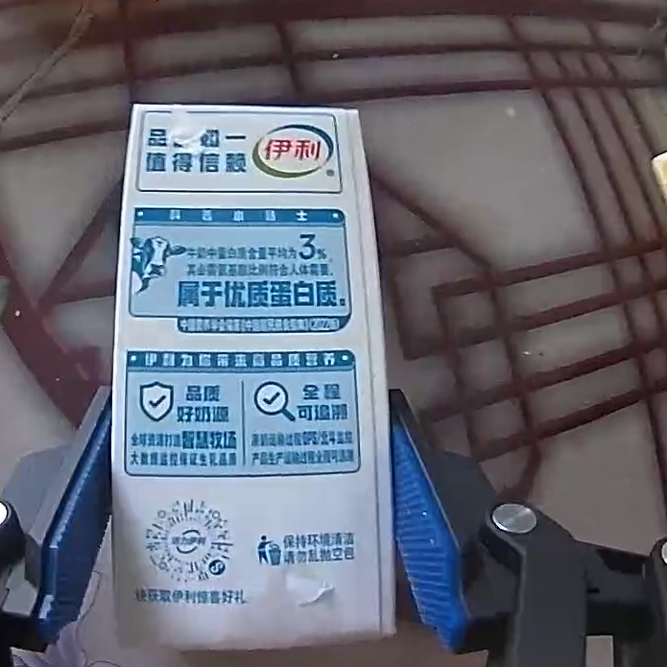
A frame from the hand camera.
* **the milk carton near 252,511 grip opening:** 5cm
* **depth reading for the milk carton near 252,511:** 10cm
